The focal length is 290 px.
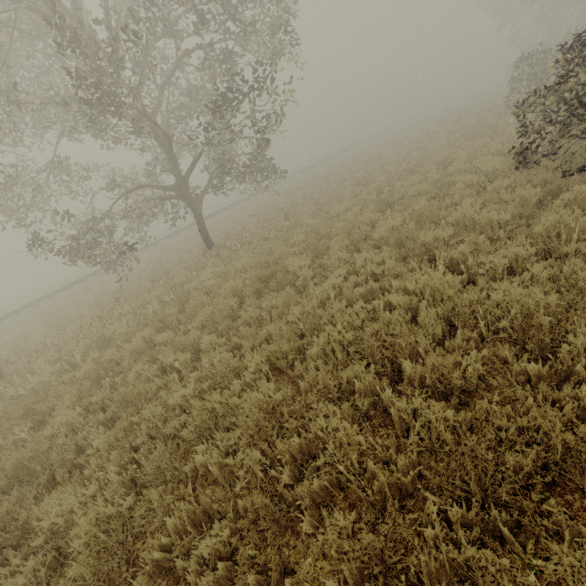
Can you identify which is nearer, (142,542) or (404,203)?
(142,542)

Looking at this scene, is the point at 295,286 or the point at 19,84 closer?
the point at 295,286

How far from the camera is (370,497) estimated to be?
253cm

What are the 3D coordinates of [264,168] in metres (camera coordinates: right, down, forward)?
(-1.50, -6.49, 15.22)

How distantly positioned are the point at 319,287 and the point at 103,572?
16.8 ft

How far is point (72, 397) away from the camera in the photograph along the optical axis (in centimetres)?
579

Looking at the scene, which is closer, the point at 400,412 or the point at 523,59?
the point at 400,412

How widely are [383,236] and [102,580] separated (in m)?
7.67

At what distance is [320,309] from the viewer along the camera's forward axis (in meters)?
5.12

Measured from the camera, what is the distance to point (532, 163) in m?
8.07

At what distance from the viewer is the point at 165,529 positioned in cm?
300

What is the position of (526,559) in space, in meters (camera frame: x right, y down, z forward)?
(1.62, 1.86, 2.04)

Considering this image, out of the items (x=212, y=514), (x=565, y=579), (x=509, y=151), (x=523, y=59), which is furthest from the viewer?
(x=523, y=59)

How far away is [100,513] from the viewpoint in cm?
316

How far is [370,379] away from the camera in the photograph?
353 cm

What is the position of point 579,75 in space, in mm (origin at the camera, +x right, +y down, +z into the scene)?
(5989, -4552, 6133)

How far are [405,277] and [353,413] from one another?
3.06m

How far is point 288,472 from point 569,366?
2.97 m

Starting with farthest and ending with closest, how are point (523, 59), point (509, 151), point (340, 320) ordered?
point (523, 59), point (509, 151), point (340, 320)

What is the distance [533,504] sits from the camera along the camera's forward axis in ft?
6.56

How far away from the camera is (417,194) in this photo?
31.9ft

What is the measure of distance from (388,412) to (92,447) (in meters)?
4.76

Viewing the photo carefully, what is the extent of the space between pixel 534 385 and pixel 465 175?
8299 millimetres
